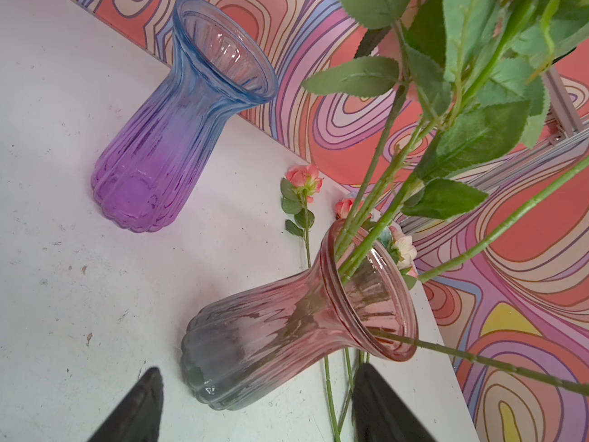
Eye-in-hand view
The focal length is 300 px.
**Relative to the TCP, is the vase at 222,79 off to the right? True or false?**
False

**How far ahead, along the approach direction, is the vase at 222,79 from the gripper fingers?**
17.4 cm forward.

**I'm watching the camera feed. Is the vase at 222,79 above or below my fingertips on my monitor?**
Above.

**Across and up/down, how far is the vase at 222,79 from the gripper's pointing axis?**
2.2 cm left; 6.9 cm up.

